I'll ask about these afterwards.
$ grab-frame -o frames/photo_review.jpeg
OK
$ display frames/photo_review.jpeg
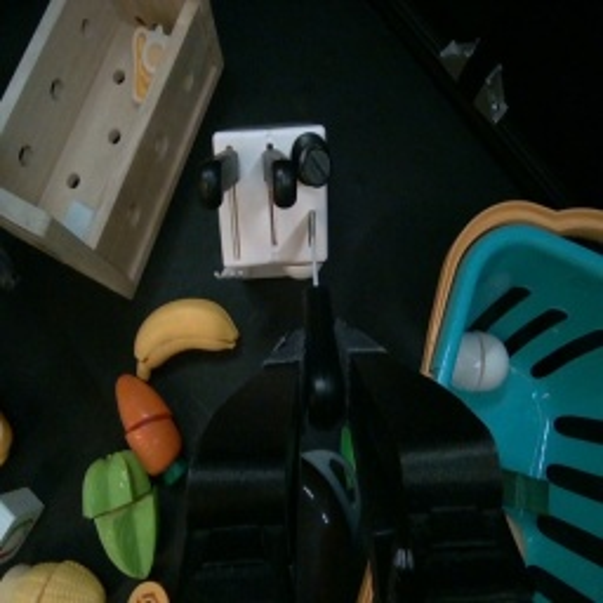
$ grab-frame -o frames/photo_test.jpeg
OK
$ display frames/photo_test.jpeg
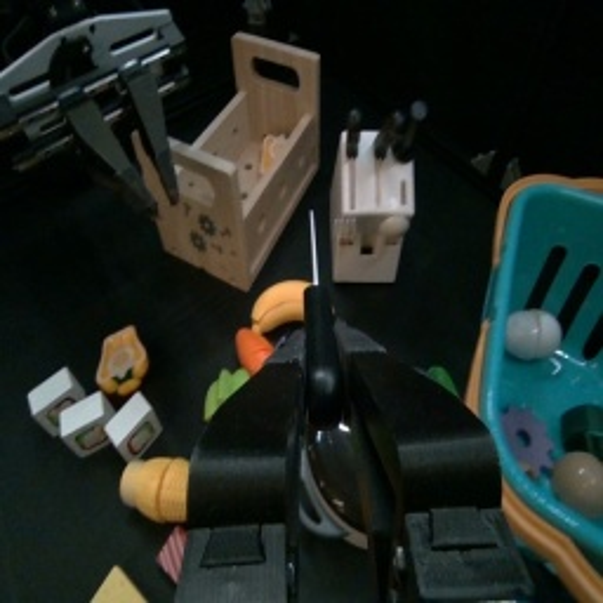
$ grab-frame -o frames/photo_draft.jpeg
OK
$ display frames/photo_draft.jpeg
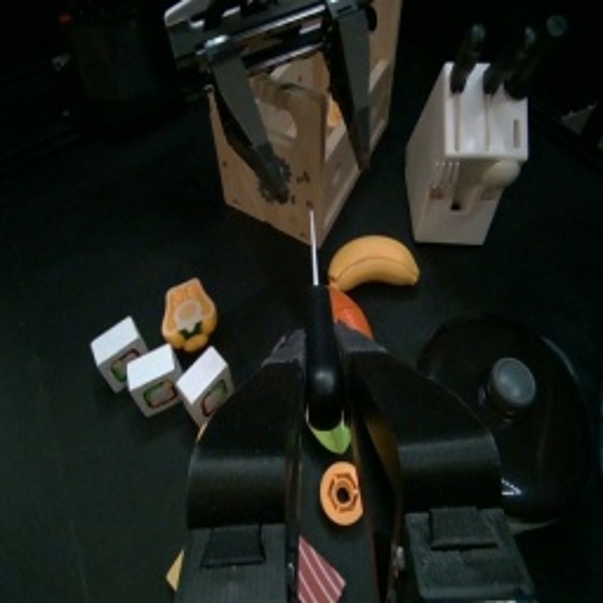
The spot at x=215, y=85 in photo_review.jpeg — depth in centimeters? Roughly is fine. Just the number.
36
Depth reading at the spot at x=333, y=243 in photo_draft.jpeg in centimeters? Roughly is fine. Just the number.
40
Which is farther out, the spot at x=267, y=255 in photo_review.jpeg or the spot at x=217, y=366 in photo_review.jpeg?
spot at x=217, y=366 in photo_review.jpeg
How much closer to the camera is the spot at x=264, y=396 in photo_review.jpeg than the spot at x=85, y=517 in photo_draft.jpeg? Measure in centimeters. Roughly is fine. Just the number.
18
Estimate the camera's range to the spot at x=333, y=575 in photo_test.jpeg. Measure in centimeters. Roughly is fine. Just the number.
29
